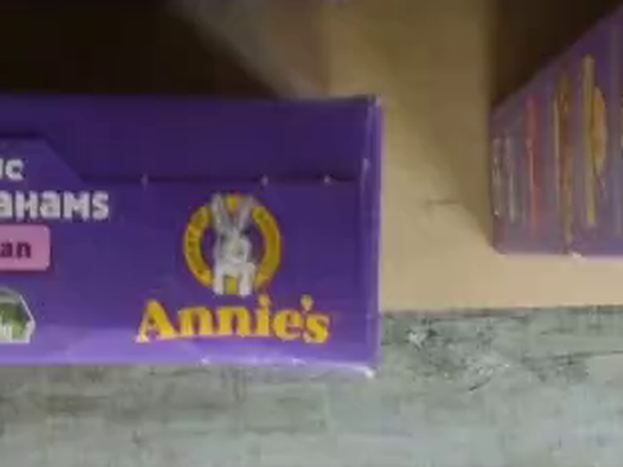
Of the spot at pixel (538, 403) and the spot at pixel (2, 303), the spot at pixel (538, 403) is lower.
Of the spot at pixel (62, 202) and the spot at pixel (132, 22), the spot at pixel (132, 22) is lower.
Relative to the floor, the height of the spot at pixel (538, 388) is 0 cm.
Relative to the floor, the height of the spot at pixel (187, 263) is 27 cm.
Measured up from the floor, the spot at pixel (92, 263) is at 27 cm.
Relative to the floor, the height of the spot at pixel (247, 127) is 27 cm.
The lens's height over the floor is 47 cm.
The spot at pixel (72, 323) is 27 cm above the floor.
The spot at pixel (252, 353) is 27 cm above the floor.
